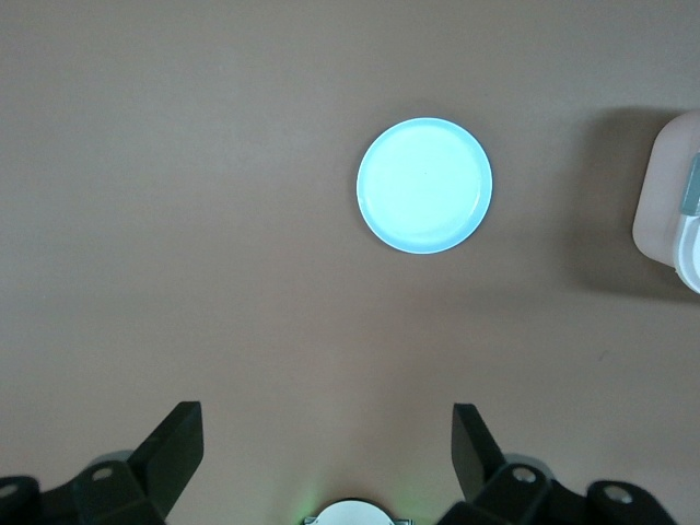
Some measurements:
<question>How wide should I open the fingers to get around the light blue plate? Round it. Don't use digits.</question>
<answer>eighteen centimetres</answer>
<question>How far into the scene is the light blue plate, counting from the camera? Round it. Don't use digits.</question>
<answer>fifty-nine centimetres</answer>
